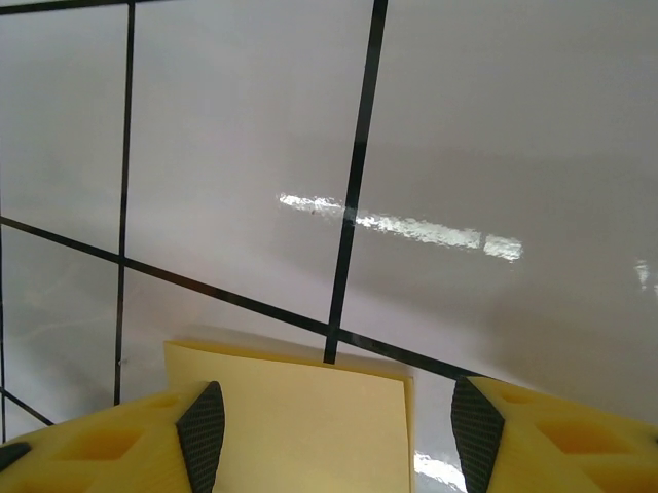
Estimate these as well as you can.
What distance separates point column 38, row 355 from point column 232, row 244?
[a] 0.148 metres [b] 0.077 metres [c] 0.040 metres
a
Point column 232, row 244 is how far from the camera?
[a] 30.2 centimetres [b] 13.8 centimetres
b
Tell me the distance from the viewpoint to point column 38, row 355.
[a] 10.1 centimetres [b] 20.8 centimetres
b
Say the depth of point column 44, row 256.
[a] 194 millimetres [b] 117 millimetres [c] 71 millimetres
a
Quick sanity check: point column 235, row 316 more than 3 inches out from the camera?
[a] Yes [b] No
a
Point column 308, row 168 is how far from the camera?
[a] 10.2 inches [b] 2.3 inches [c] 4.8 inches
c
